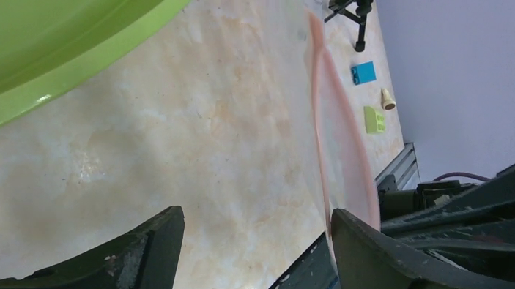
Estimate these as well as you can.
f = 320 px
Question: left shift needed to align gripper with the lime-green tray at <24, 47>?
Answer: yes

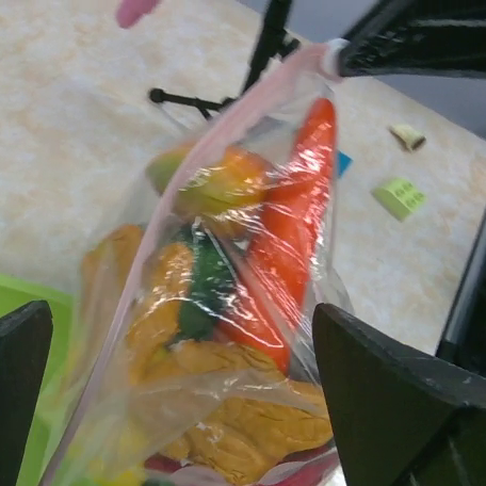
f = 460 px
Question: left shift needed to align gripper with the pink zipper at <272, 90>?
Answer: no

